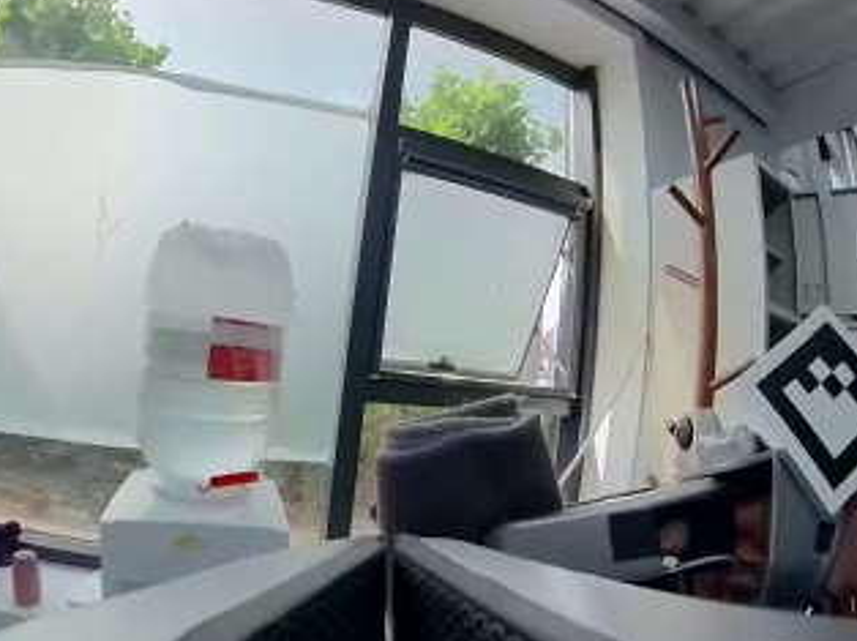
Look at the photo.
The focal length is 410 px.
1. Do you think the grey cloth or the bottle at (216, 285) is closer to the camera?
grey cloth
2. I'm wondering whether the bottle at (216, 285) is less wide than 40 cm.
Yes.
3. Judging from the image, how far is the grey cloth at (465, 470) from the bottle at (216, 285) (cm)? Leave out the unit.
57.9
